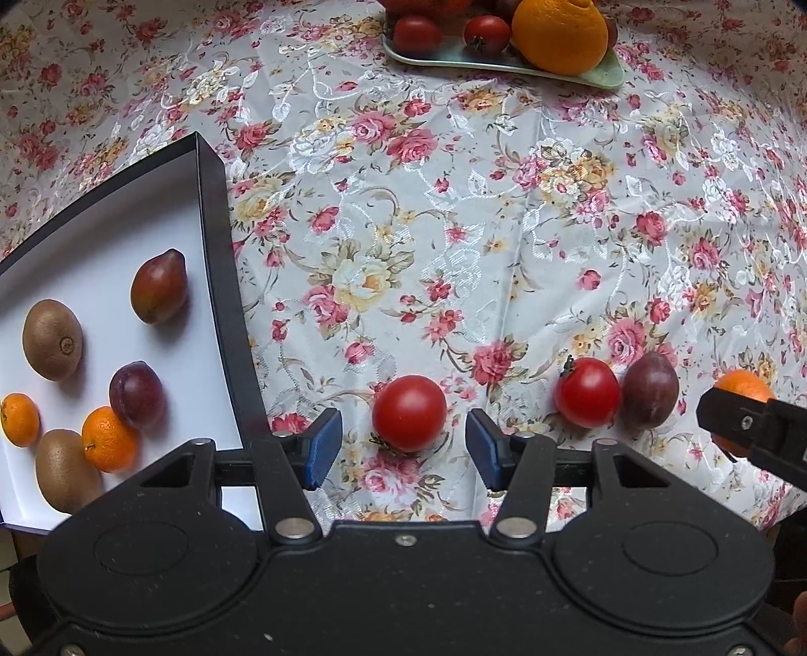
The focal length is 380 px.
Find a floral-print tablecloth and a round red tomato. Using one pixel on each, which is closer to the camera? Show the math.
Floral-print tablecloth: pixel (454, 227), depth ~ 19.8 cm
Round red tomato: pixel (410, 413), depth ~ 16.1 cm
Compare the depths: 16.1 < 19.8
Answer: round red tomato
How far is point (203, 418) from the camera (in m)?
0.184
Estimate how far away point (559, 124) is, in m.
0.208
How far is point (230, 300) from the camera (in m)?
0.174
